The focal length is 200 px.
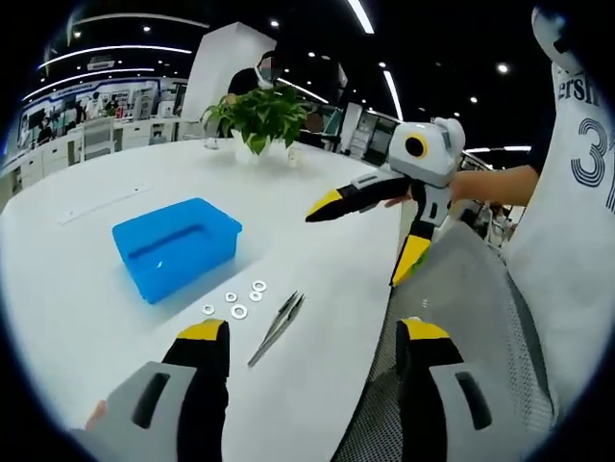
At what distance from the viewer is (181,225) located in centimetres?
29.3

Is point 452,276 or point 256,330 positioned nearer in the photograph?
point 256,330

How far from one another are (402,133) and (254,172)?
561mm

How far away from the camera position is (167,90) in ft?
10.259

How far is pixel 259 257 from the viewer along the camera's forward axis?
0.306 metres

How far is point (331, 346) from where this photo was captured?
0.670 feet

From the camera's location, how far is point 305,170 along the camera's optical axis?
33.61 inches

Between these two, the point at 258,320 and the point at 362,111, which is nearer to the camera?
the point at 258,320

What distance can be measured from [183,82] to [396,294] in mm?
5746

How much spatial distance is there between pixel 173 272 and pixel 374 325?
26.0cm

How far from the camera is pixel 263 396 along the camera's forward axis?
0.448 ft

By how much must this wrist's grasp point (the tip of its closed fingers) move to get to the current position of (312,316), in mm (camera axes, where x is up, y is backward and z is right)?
(-46, -121, 2)

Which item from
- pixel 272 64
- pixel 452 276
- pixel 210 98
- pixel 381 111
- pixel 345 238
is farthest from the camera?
pixel 381 111

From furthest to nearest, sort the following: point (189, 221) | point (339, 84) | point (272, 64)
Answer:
point (339, 84)
point (272, 64)
point (189, 221)

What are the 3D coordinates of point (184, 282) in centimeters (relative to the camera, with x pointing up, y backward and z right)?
(-6.4, -21.5, -15.5)

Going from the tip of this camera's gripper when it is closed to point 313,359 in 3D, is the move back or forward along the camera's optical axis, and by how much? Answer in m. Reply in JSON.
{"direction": "forward", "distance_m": 0.069}

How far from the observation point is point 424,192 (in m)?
0.197

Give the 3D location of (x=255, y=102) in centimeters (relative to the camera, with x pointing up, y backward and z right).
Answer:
(45.9, -59.3, -18.9)

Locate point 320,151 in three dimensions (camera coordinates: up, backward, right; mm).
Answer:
(649, -1543, 98)

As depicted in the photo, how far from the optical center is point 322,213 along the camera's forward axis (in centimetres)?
20.5

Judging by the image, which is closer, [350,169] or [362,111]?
[350,169]

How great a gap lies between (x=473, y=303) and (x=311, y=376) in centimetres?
21.7

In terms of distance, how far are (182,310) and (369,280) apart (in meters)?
0.283

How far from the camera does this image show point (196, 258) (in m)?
0.218

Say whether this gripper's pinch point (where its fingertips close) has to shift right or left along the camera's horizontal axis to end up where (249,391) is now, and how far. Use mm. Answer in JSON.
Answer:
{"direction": "left", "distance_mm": 58}

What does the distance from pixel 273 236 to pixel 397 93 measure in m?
5.082

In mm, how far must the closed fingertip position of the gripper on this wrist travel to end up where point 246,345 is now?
111
